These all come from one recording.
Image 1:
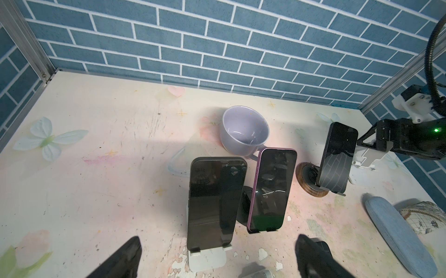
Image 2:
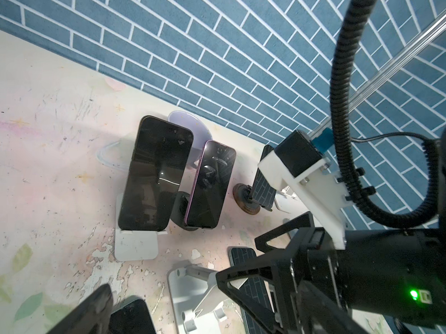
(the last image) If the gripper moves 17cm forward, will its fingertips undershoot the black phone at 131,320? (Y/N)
N
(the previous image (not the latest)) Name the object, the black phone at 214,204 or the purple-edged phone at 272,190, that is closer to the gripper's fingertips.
black phone
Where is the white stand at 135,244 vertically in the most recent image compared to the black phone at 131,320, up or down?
up
